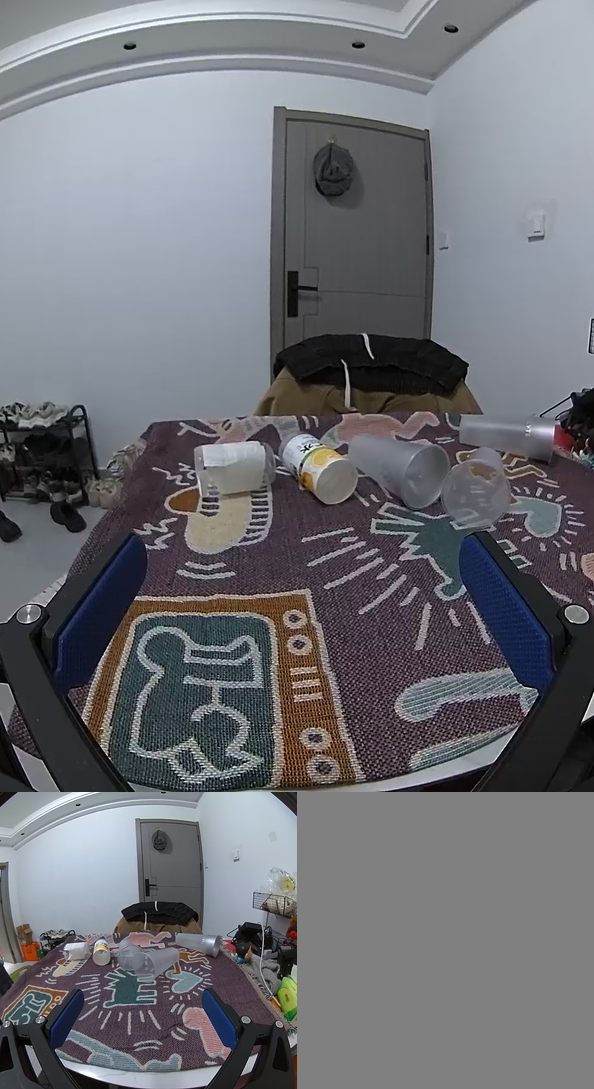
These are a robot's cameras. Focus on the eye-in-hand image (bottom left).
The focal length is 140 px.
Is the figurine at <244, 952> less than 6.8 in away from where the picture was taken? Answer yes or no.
No.
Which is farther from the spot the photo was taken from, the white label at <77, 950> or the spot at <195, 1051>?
Probably the white label at <77, 950>.
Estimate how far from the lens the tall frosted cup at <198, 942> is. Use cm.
53.4 cm, roughly.
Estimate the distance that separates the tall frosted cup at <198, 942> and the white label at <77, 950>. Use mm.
Close to 479 mm.
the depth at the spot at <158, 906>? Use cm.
Around 91.8 cm.
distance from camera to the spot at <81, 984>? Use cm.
37.5 cm or so.
